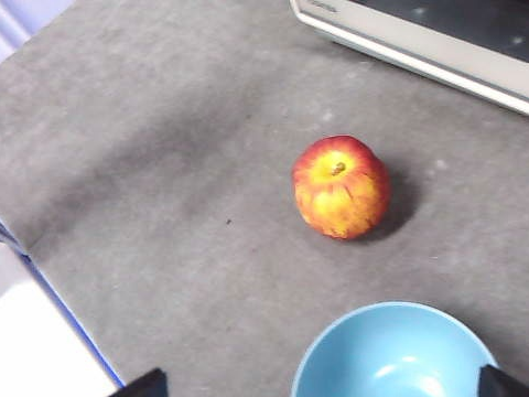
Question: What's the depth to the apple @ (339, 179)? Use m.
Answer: 0.352m

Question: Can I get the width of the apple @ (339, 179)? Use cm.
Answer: 7.6cm

